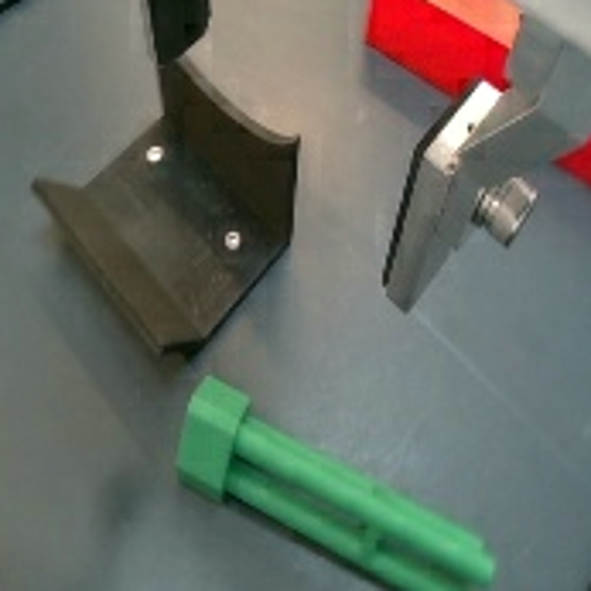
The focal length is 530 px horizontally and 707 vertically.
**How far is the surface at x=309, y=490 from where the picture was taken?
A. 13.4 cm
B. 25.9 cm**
B. 25.9 cm

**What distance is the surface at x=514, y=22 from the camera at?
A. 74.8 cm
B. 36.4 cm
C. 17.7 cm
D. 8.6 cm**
B. 36.4 cm

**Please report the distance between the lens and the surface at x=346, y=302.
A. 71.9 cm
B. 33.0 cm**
B. 33.0 cm

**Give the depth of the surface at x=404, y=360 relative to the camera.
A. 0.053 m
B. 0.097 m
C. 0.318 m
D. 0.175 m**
C. 0.318 m

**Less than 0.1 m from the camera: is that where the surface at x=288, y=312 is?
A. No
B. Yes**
A. No

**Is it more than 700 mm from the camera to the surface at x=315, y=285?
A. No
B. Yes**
A. No

